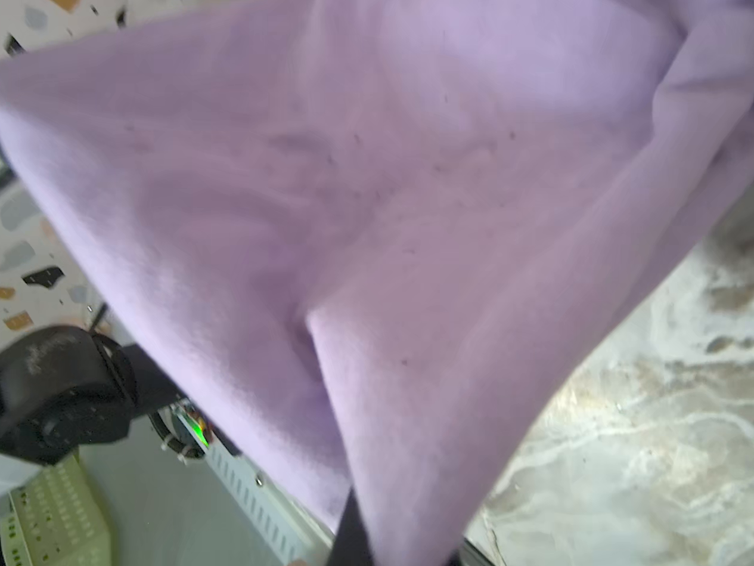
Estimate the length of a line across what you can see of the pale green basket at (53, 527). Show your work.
Real size: about 14.7 cm
Edge pixels: (0, 531), (106, 525)
Apparent size = sqrt((106 - 0)^2 + (531 - 525)^2) = 106 px
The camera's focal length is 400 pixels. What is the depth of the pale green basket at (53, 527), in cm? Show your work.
Depth = focal length * real size / apparent size = 400 * 14.7 / 106 = 55.5 cm
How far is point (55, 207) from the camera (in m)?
0.114
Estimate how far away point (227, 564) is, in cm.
39.3
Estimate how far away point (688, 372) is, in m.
0.166
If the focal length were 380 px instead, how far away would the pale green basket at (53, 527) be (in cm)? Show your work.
Depth = focal length * real size / apparent size = 380 * 14.7 / 106 = 52.7 cm
